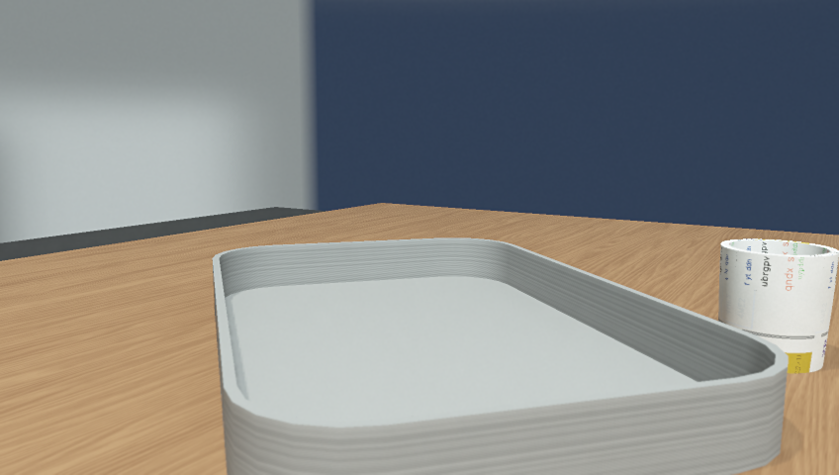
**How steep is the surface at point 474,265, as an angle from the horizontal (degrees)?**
90

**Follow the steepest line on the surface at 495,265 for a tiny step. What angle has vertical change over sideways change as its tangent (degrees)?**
90

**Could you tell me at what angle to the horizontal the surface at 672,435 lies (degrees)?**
90

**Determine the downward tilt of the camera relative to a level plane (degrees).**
9

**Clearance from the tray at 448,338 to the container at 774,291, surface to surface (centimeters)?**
3.3

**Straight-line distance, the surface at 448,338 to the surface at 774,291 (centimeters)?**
14.9

